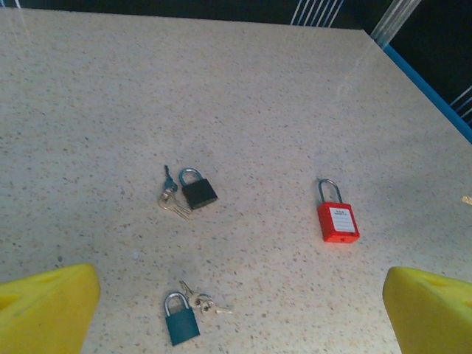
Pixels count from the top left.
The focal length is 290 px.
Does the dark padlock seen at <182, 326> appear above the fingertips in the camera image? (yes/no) No.
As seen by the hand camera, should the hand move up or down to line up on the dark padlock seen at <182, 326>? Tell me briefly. Down in the wrist-cam view.
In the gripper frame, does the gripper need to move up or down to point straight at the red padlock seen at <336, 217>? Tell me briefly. It's down.
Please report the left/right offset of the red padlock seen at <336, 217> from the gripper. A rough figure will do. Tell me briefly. From here, 115 millimeters to the right.
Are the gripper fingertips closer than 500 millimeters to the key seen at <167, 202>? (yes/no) yes
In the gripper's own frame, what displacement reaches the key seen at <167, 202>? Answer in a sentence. You'd move 80 millimeters to the left, 95 millimeters down and 199 millimeters forward.
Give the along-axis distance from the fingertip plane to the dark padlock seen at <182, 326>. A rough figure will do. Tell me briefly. 91 millimeters or so.
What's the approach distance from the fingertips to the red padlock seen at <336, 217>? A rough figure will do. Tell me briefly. The red padlock seen at <336, 217>: 218 millimeters.
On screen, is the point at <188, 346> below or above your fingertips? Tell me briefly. The point at <188, 346> appears below the fingertips in the image.
